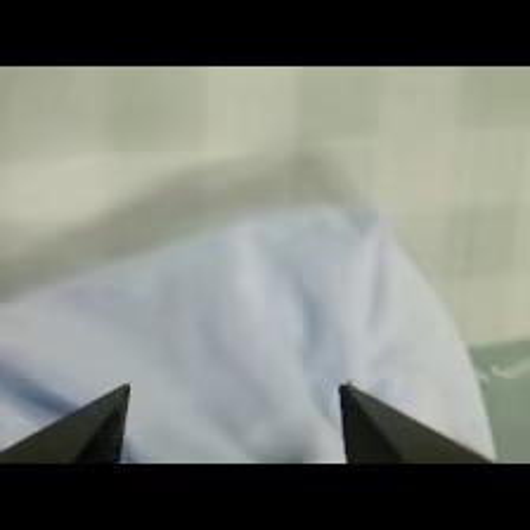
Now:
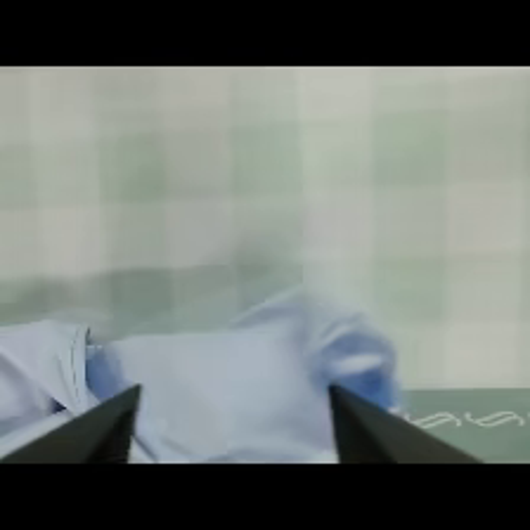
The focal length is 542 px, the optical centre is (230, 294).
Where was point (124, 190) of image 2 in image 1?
out of view
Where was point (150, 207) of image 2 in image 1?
out of view
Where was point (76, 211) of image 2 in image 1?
out of view
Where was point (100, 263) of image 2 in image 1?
out of view
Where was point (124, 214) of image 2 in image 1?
out of view
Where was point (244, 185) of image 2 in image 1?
out of view
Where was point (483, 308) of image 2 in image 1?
[279, 312]
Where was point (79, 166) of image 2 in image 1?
out of view
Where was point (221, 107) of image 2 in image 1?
out of view
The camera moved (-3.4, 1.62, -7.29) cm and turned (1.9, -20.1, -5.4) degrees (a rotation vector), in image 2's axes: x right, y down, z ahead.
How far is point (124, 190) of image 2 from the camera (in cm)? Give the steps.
In image 1: out of view, so can't triangulate
Depth by eye: about 33.1 cm
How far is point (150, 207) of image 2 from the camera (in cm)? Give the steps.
In image 1: out of view, so can't triangulate
Depth by eye: about 33.2 cm
